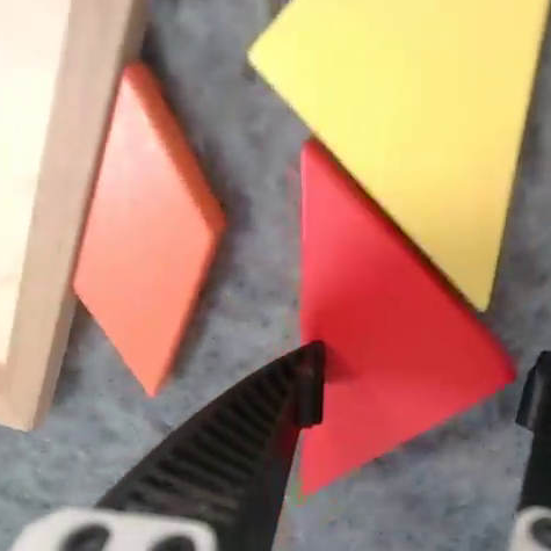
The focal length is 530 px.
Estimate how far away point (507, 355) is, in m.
0.120
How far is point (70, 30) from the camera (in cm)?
9.0
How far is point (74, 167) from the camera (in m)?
0.102
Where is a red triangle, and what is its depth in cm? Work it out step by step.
Pixel: (382, 343)
Endpoints: (300, 317), (477, 319)
Size in the image = √((477 - 300)² + (319 - 317)²) = 177 px
True size ≈ 3.8 cm
Distance = focal length · true size / size in the image = 530 · 3.8 / 177 = 11.4 cm
